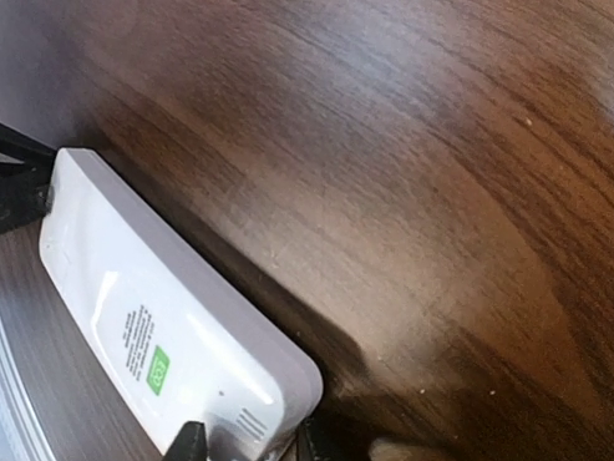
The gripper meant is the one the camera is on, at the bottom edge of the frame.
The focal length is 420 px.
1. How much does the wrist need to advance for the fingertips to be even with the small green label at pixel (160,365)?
1.9 centimetres
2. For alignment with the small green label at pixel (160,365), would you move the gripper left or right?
left
